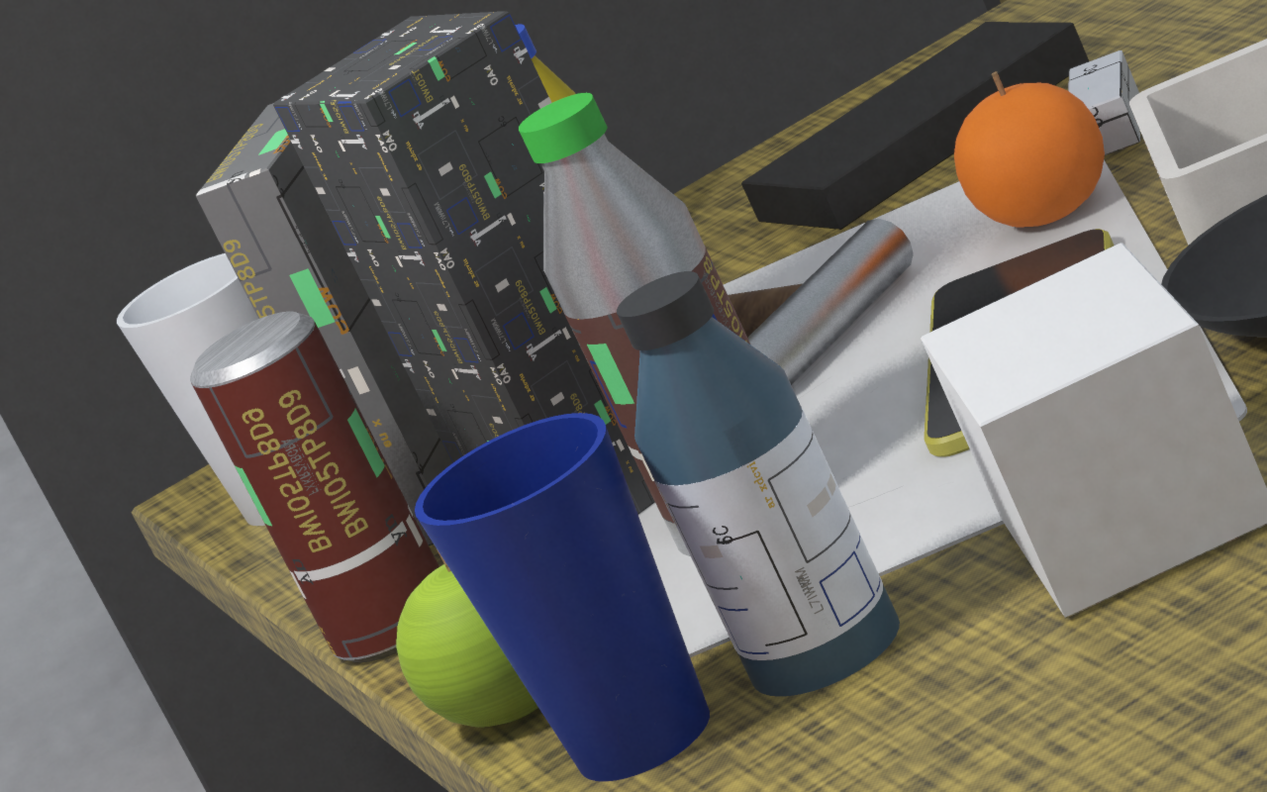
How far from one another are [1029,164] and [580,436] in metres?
0.338

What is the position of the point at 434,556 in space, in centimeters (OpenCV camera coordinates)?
(-7.9, 6.4, 146.6)

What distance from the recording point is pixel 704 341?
1234mm

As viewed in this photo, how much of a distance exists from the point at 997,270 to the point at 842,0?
1.823 ft

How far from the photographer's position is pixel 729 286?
1.668 m

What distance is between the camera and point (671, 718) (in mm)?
1259

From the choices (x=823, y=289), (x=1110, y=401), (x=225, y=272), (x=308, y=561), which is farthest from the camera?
(x=225, y=272)

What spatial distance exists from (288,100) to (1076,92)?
14.80 inches

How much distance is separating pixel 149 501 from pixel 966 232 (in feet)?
1.377

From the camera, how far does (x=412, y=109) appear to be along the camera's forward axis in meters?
1.402

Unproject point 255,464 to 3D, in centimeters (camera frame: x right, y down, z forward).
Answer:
(-14.5, 2.6, 142.3)

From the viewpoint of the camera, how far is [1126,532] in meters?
1.218

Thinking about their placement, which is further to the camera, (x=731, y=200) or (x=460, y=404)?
(x=731, y=200)

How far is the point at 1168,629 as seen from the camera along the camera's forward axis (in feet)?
3.908

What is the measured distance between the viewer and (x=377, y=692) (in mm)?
1425

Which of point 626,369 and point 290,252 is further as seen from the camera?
point 290,252

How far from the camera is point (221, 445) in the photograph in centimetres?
163.4
